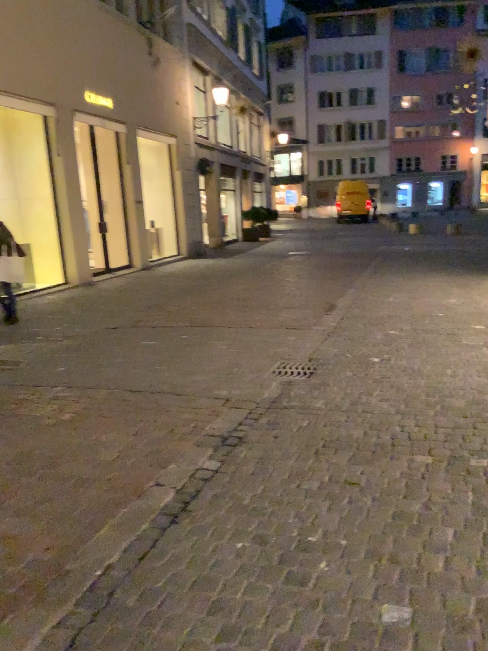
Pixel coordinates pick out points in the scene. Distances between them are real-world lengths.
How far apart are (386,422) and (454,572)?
1.45m

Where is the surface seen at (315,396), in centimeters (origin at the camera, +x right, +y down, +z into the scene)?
(52, 57, 390)

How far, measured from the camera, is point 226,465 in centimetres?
292

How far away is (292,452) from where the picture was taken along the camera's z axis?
3.01 m

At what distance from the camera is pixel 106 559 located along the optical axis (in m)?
2.16

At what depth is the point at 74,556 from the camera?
2184 millimetres

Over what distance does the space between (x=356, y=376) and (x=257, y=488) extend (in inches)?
73.6

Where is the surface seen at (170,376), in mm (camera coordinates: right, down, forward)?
(-619, 494, 4582)

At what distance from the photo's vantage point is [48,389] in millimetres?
4344

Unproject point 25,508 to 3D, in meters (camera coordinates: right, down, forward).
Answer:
(-1.04, 0.91, 2.57)

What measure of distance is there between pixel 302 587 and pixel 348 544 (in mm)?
310

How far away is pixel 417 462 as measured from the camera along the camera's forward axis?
276 cm

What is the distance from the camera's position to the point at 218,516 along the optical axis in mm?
2412

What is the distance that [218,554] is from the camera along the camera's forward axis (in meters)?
2.13

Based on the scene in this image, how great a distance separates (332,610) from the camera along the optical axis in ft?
5.81

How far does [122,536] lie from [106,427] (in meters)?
1.28

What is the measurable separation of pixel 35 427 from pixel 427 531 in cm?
254
